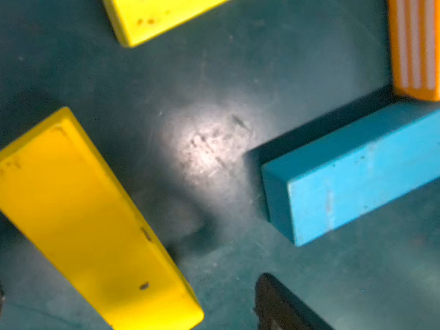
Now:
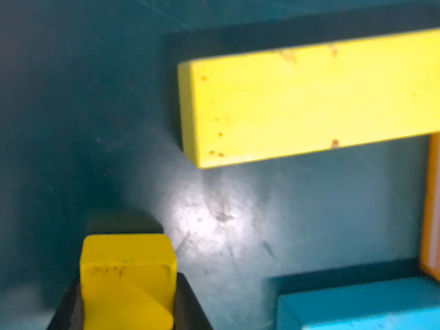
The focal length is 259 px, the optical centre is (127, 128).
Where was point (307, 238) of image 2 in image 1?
[276, 98]
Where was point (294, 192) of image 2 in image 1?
[250, 52]
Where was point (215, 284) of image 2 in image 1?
[196, 175]
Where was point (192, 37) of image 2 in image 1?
out of view
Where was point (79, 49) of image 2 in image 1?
out of view
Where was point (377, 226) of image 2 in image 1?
[345, 63]
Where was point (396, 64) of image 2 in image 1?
out of view
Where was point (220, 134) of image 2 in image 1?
out of view
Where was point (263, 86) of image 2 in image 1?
out of view
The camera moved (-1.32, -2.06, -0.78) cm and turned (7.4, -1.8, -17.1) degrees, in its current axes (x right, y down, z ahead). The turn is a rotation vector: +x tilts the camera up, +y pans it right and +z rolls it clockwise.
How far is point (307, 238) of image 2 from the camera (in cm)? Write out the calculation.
In image 1: (276, 98)
Lens distortion: small, but non-square pixels can throw off triangulation
Depth ≈ 9.8 cm
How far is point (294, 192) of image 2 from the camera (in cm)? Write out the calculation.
In image 1: (250, 52)
Lens distortion: small, but non-square pixels can throw off triangulation
Depth ≈ 9.4 cm
